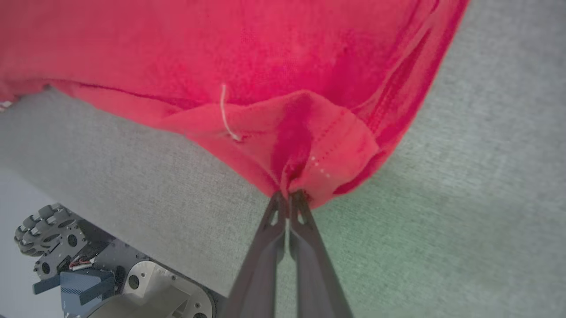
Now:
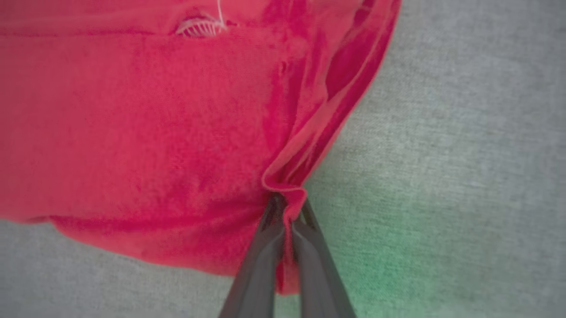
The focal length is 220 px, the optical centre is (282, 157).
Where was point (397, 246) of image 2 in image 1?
[515, 38]
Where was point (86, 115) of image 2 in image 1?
out of view
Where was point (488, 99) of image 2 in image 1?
out of view
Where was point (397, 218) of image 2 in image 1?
[519, 12]
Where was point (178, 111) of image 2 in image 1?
out of view
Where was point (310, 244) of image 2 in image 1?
on the gripper
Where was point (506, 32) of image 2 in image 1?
out of view
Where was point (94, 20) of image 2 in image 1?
out of view
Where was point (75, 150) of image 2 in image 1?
out of view
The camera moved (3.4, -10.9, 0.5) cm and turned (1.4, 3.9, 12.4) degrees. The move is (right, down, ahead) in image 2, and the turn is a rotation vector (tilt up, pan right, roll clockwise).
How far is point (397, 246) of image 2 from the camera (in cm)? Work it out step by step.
Same point in image 1: (515, 38)
Lens distortion: too large to triangulate
Depth ~ 9.4 cm
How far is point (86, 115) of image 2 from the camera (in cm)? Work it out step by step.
Same point in image 1: out of view, so can't triangulate
Depth ~ 10.1 cm
